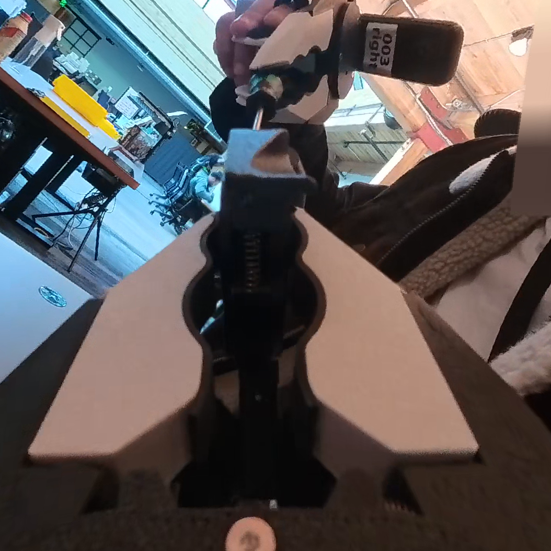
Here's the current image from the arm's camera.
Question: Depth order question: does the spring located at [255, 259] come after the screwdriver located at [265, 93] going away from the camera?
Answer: no

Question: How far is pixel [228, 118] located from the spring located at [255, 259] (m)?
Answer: 0.315 metres

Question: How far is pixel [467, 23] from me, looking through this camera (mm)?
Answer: 3564 millimetres

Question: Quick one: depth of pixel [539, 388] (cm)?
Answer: 24.3 centimetres

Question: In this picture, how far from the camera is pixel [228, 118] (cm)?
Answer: 39.4 centimetres

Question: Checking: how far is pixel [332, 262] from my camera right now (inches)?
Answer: 4.2 inches

